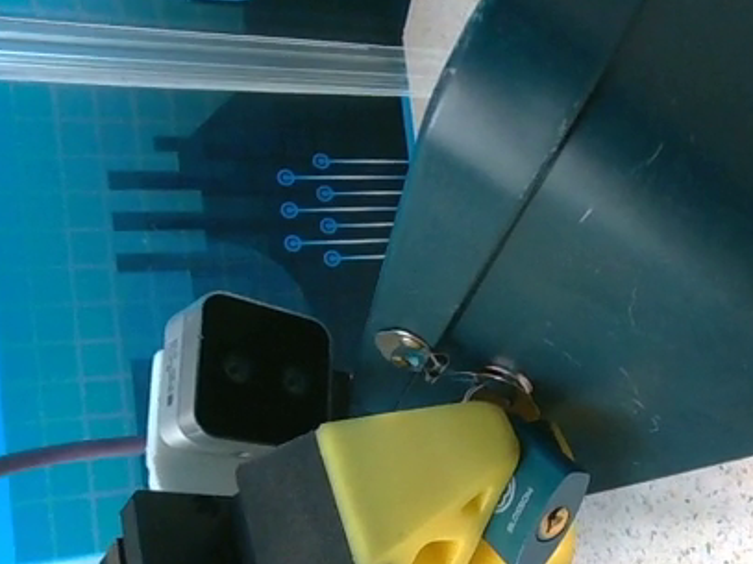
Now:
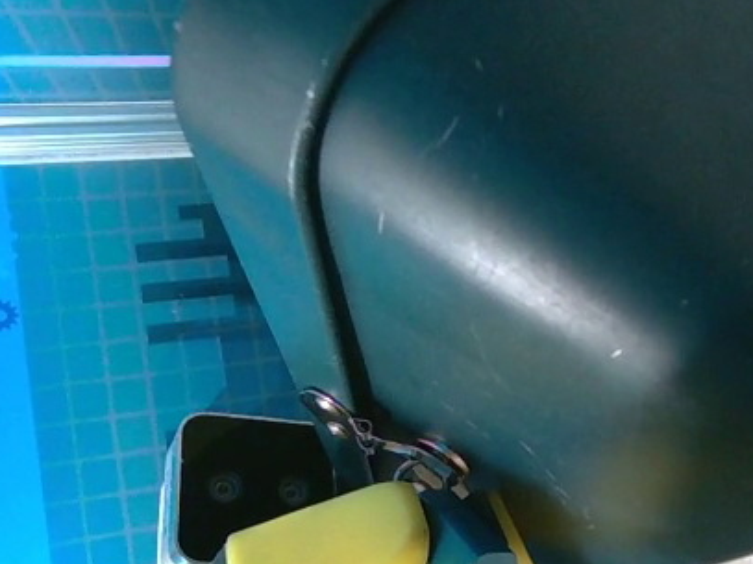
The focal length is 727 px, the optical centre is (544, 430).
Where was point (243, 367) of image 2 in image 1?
hidden
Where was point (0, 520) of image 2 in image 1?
out of view
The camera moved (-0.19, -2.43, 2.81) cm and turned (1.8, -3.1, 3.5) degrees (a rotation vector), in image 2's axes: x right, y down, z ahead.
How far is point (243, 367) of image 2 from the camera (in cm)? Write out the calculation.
Match in image 1: hidden, so can't triangulate
Depth by eye ~ 73.3 cm
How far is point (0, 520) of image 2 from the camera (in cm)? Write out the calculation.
Match in image 1: out of view, so can't triangulate
Depth by eye ~ 65.4 cm
